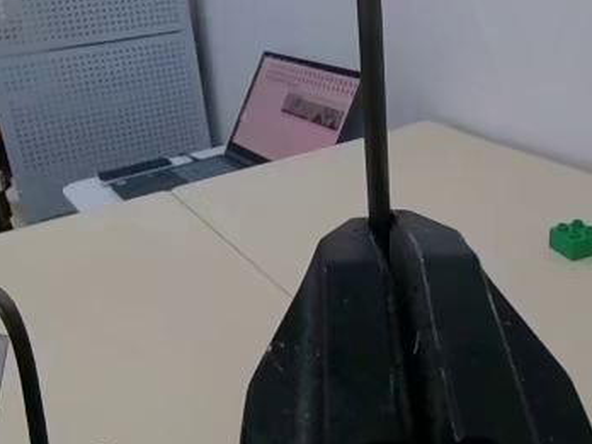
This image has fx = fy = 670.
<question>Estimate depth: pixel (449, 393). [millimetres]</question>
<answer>Roughly 62 millimetres.</answer>
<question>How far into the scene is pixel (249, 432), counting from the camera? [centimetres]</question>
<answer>The depth is 6.5 centimetres.</answer>
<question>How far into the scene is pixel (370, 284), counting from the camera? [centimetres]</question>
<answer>It's about 7.4 centimetres away.</answer>
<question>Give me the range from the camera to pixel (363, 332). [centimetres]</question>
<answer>6.8 centimetres from the camera.</answer>
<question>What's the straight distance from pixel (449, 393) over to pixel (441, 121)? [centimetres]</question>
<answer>My estimate is 92.6 centimetres.</answer>
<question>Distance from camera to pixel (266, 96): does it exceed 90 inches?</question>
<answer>Nope</answer>
